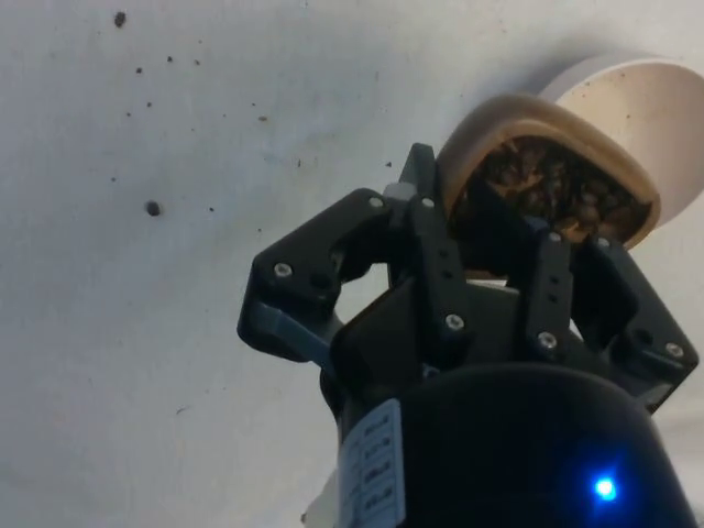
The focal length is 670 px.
Give the depth of the bowl at (642, 103) relative to the camera. [millimetres]
412 mm
I want to know how far point (295, 45) is from the camera. [millimetres]
377 mm
Estimate the true distance between point (119, 431) and point (210, 345). [millimetres]
127 mm
Which is the more faraway one, point (568, 70) or point (119, 431)?
Point (119, 431)
What's the z-distance of point (221, 306) from the camera in millimetres?
490 mm
